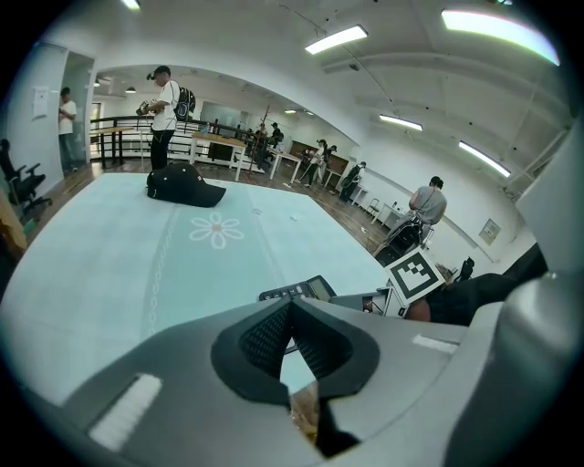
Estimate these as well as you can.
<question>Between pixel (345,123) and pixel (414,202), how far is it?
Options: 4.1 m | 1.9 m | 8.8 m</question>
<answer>4.1 m</answer>
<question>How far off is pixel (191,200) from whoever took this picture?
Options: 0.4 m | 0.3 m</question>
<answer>0.4 m</answer>
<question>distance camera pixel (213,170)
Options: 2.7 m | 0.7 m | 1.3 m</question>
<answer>2.7 m</answer>
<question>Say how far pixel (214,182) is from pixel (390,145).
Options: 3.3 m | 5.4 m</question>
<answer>5.4 m</answer>
